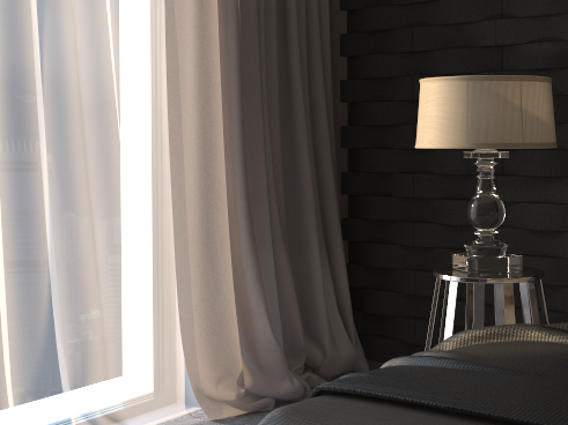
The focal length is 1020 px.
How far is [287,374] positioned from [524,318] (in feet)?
3.25

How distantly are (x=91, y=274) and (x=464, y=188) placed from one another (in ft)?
4.86

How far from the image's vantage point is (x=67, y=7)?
3.28 metres

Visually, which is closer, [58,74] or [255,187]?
[58,74]

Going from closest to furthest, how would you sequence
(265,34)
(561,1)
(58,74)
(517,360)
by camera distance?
(517,360)
(58,74)
(561,1)
(265,34)

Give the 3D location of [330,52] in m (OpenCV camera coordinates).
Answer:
(0.20, -0.70, 4.42)

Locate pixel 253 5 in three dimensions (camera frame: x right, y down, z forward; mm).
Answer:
(-117, -816, 3974)

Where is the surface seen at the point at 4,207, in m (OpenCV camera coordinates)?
(-0.86, -0.02, 3.21)

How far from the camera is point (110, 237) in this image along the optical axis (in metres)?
3.53

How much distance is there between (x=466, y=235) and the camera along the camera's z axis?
3989 mm

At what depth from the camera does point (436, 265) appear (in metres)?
4.09

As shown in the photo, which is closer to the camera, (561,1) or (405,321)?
(561,1)

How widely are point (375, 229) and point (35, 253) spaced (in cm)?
159

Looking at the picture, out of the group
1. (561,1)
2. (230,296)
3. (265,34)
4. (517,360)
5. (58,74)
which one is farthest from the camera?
(265,34)

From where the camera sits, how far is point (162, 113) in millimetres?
3707

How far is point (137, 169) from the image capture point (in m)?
3.64

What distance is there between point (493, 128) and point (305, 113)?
4.38 feet

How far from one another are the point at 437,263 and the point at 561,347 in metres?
2.07

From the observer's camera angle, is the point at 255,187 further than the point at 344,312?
No

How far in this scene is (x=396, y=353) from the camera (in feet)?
14.0

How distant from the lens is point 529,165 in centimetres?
373

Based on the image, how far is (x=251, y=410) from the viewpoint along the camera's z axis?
3.91m

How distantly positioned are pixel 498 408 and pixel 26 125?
199cm
